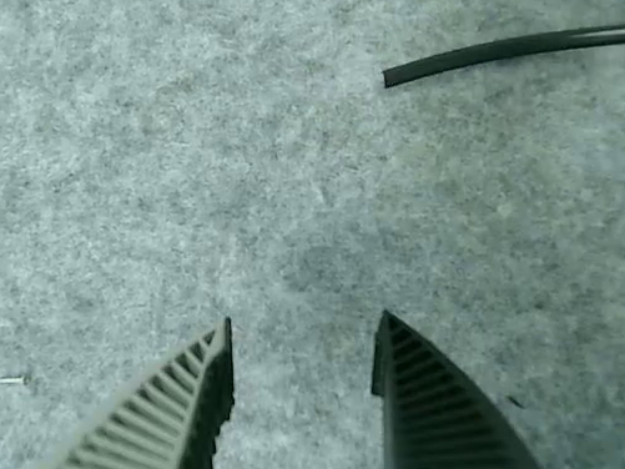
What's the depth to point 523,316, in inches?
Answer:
6.2 in
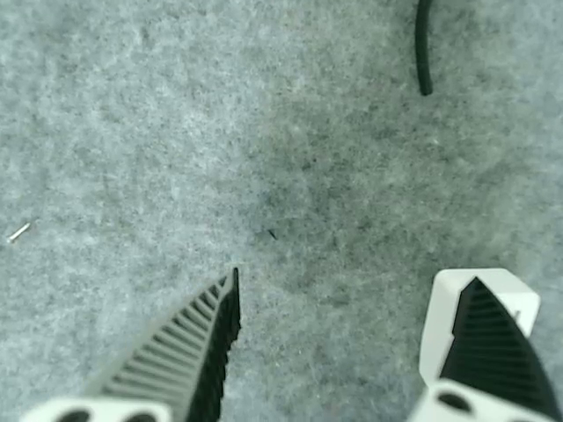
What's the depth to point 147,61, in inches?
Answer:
5.1 in
